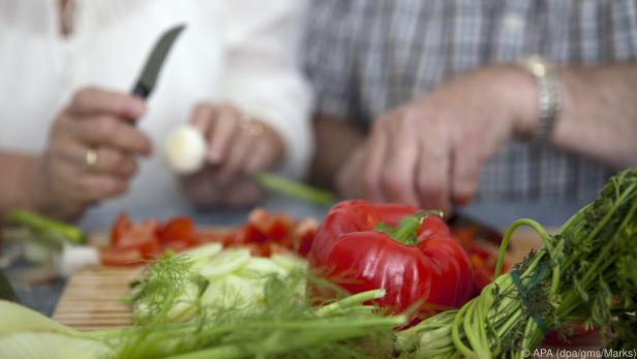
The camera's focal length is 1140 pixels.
Operator: real length of the red bell pepper?
[A] 2 inches
[B] 3 inches
[C] 6 inches
Robot: [B] 3 inches
Operator: What's the range from the camera to the wristwatch?
[A] 39 inches
[B] 73 inches
Robot: [A] 39 inches
Operator: What's the distance to the peeled onion seen at (185,149) from the camera position?
[A] 41 inches
[B] 61 inches
Robot: [A] 41 inches
